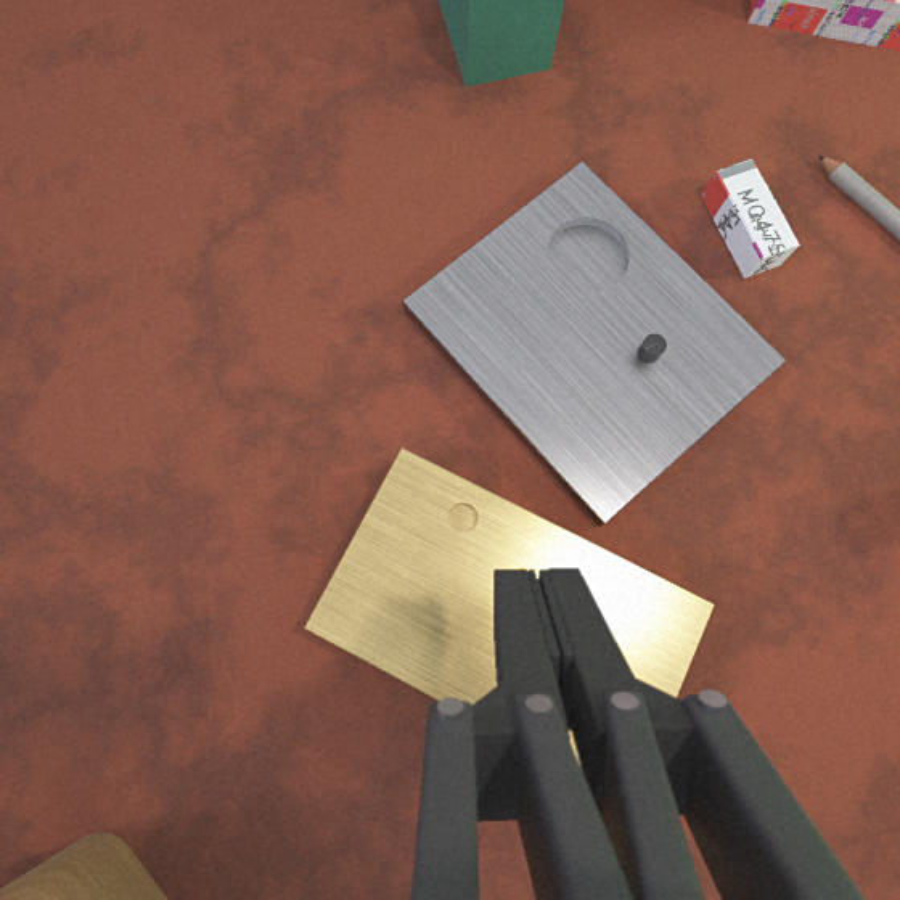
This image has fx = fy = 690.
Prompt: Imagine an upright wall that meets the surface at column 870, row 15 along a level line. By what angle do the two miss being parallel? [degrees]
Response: 0 degrees.

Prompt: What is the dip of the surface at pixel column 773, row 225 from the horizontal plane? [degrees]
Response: 0 degrees.

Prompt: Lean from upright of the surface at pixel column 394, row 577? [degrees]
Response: 90 degrees.

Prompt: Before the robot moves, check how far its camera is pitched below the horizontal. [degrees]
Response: 77 degrees.

